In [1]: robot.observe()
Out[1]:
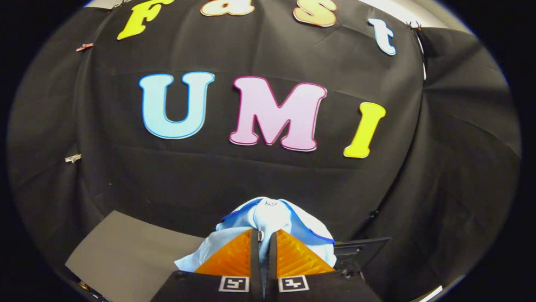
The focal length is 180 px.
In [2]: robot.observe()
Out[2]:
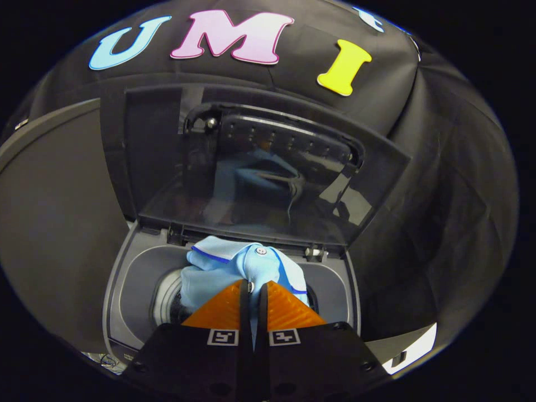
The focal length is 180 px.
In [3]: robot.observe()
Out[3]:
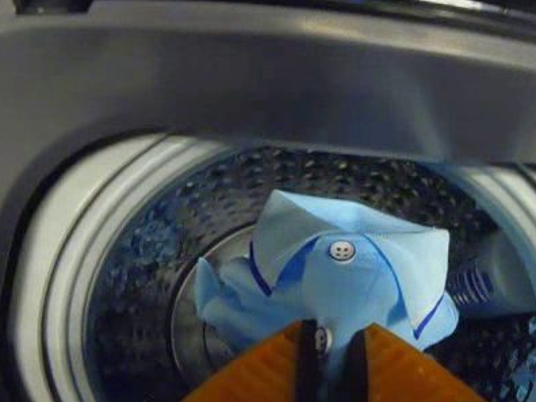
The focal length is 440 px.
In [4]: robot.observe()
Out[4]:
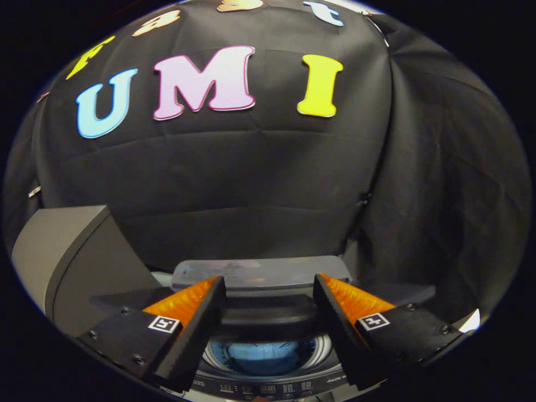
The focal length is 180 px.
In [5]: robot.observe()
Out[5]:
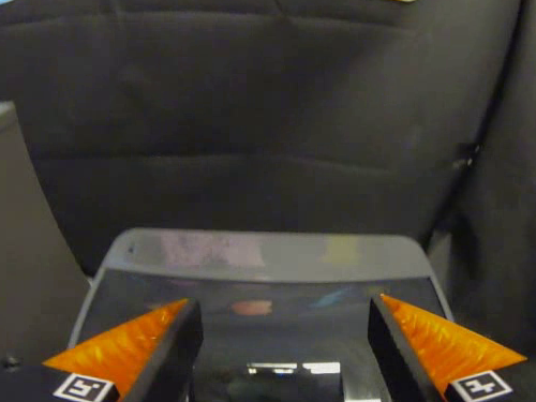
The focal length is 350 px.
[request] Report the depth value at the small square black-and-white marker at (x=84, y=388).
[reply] 69 millimetres
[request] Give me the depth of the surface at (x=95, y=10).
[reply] 550 millimetres
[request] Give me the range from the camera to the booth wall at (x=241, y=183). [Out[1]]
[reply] 798 millimetres
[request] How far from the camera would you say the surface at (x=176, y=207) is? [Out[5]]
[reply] 897 millimetres
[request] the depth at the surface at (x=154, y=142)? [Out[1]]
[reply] 686 millimetres
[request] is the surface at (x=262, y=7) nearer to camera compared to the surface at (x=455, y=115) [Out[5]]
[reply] Yes
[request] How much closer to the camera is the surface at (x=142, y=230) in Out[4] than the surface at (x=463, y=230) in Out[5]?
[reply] 173 millimetres
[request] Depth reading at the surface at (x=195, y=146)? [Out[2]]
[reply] 184 millimetres
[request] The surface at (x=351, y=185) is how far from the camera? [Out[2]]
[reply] 236 millimetres
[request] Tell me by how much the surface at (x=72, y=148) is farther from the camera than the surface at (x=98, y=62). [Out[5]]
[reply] 126 millimetres
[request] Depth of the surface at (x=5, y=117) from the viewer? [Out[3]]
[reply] 148 millimetres
